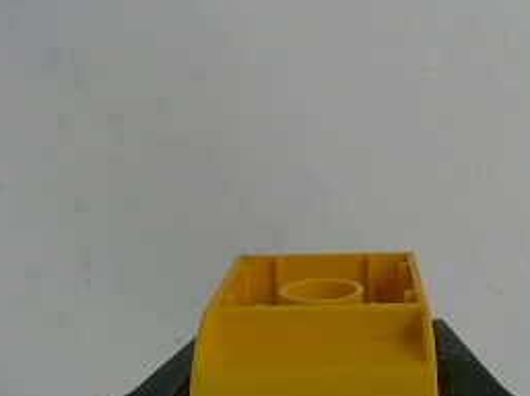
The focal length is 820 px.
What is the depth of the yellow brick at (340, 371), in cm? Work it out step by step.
Real size: about 3.1 cm
Endpoints: (192, 375), (433, 370)
Apparent size = sqrt((433 - 192)^2 + (375 - 370)^2) = 241 px
Distance = focal length * real size / apparent size = 820 * 3.1 / 241 = 10.5 cm
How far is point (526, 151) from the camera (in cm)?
44.8
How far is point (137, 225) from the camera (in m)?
0.362
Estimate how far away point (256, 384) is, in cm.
10.3
